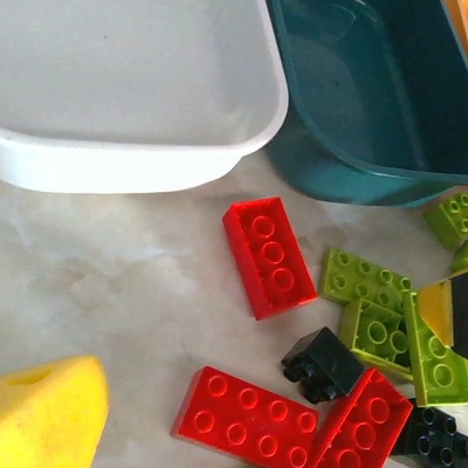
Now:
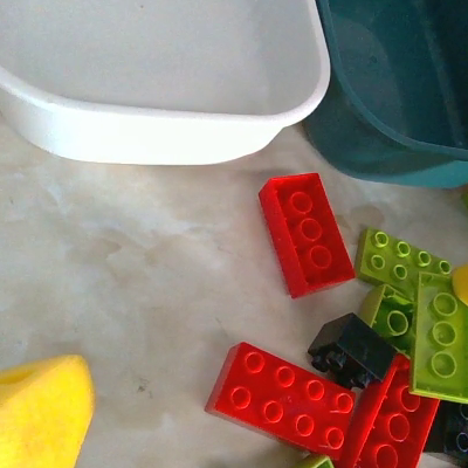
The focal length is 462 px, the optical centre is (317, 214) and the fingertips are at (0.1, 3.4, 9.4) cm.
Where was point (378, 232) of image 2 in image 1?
[340, 252]
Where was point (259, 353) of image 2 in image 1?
[222, 377]
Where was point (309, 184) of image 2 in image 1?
[271, 208]
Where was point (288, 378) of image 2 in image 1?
[251, 400]
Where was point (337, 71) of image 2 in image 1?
[295, 100]
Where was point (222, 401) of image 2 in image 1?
[186, 426]
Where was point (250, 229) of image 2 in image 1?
[214, 254]
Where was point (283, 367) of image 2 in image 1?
[247, 390]
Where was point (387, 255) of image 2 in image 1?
[349, 274]
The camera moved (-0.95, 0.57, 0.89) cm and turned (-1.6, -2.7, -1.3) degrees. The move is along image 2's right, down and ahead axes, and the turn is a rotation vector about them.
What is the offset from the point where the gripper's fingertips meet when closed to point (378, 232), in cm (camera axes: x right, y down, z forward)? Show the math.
In image 1: (340, 252)
Lens distortion: small
Without the rotation = (340, 252) rotated by (1.6, 2.7, 1.3) degrees = (361, 240)
Parallax in x = 361 − 378 = -17 px
Pixels from centre = 361 − 317 = 44 px
Depth = (focal length × move right − pixels from centre × move ahead) / parallax = (462 × (-0.95) − 44 × 0.89) / (-17) = (-438.9 − 39.16) / (-17) = -478.06 / (-17) = 28.1 cm
Right of the camera = (x − centre x) × depth / focal length = (378 − 317) × 28.1 / 462 = 3.7 cm
Down from the camera = (y − centre y) × depth / focal length = (232 − 214) × 28.1 / 462 = 1.1 cm
Offset = (right, down, depth) − fingertips = (3.7, 1.1, 28.1) − (0.1, 3.4, 9.4) = (3.6, -2.3, 18.7) cm
Between the fingers? no
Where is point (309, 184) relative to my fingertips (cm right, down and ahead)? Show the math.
In image 1: (271, 208)
Lens distortion: small
Without the rotation = (271, 208) rotated by (1.6, 2.7, 1.3) degrees = (293, 194)
Parallax in x = 293 − 309 = -16 px
Pixels from centre = 293 − 317 = -24 px
Depth = (focal length × move right − pixels from centre × move ahead) / parallax = (462 × (-0.95) − (-24) × 0.89) / (-16) = (-438.9 − (-21.36)) / (-16) = -417.54 / (-16) = 26.1 cm
Right of the camera = (x − centre x) × depth / focal length = (309 − 317) × 26.1 / 462 = -0.5 cm
Down from the camera = (y − centre y) × depth / focal length = (184 − 214) × 26.1 / 462 = -1.7 cm
Offset = (right, down, depth) − fingertips = (-0.5, -1.7, 26.1) − (0.1, 3.4, 9.4) = (-0.6, -5.1, 16.7) cm
Between the fingers? no
